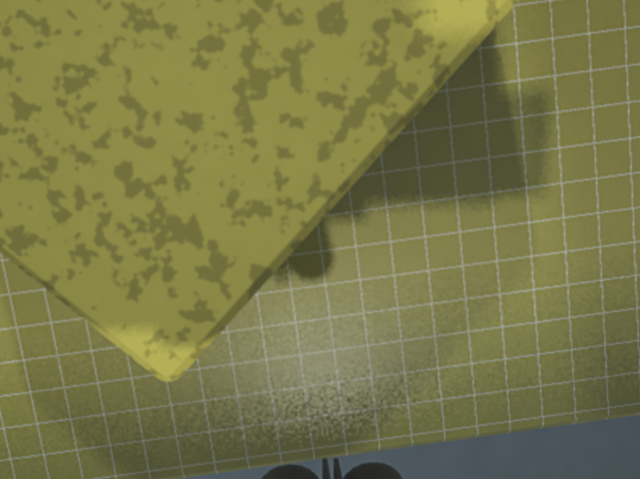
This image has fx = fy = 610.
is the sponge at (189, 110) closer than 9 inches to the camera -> yes
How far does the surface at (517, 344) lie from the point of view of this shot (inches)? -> 6.1 inches
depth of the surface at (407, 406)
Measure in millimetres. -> 155 millimetres
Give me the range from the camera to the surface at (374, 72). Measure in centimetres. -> 10.7 centimetres
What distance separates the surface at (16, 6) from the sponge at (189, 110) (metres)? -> 0.034 metres
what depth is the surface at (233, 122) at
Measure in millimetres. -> 107 millimetres
